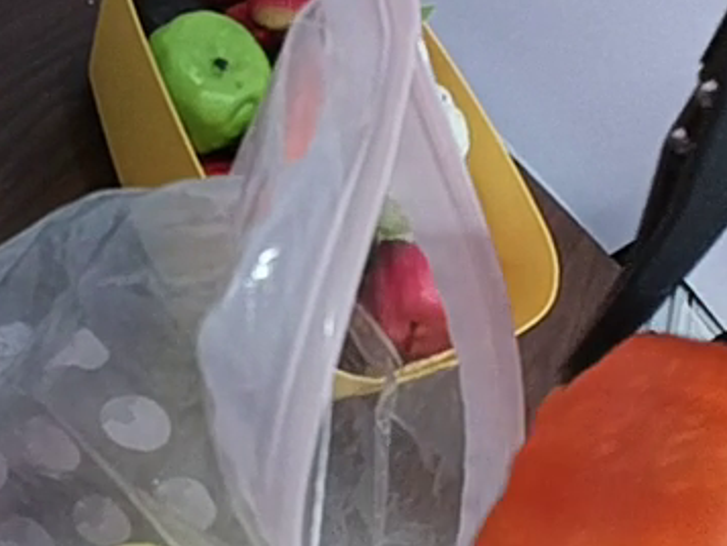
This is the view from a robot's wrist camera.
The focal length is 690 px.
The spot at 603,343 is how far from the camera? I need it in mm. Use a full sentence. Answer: The z-distance from the camera to the spot at 603,343 is 115 millimeters.
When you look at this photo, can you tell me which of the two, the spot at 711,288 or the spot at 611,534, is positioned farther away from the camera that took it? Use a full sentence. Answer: From the camera's viewpoint, the farther of the spot at 711,288 and the spot at 611,534 is the spot at 711,288.
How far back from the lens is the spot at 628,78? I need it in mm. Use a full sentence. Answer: In this image, the depth of the spot at 628,78 is roughly 599 millimeters.
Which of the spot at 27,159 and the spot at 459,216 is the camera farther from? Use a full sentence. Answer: Checking the spot at 27,159 against the spot at 459,216, the farther from the camera turns out to be the spot at 27,159.
